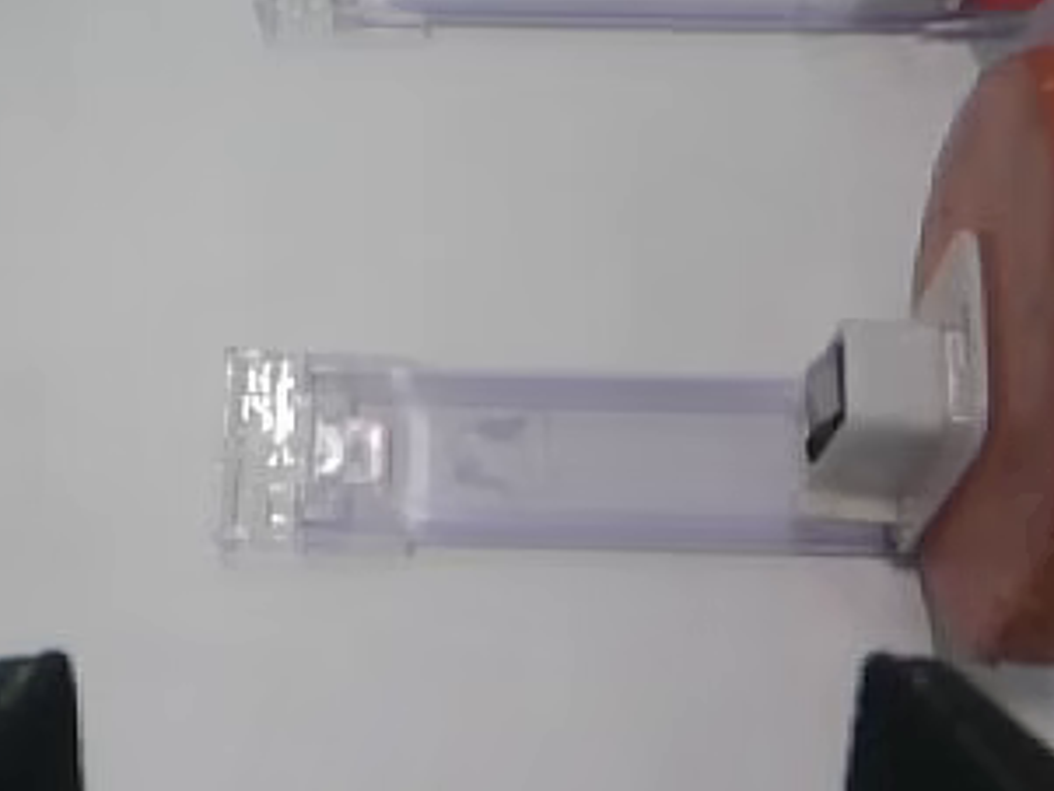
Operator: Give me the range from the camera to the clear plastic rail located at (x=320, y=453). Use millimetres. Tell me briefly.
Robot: Roughly 324 mm.
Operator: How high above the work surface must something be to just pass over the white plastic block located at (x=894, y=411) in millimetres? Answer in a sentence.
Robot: It reaches 55 mm.
